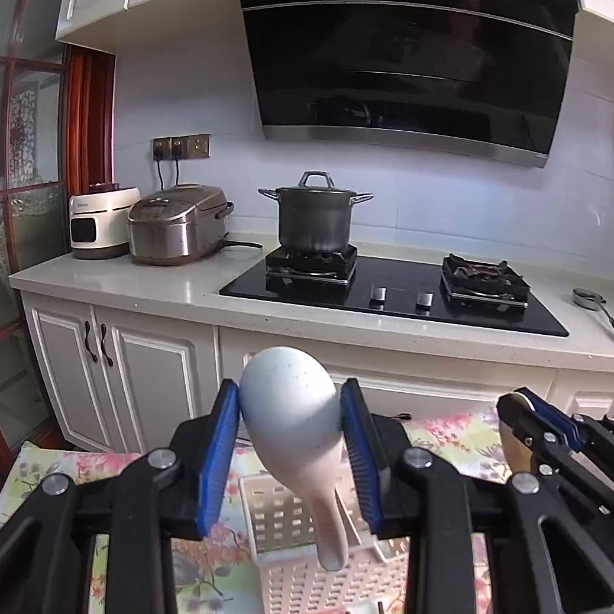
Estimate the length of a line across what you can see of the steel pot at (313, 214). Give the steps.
Real span ~ 25.4 cm
Edge pixels: (278, 228), (369, 193)
Apparent span = sqrt((369 - 278)**2 + (228 - 193)**2) = 97 px
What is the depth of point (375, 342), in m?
0.669
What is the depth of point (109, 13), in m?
0.781
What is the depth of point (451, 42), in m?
0.703
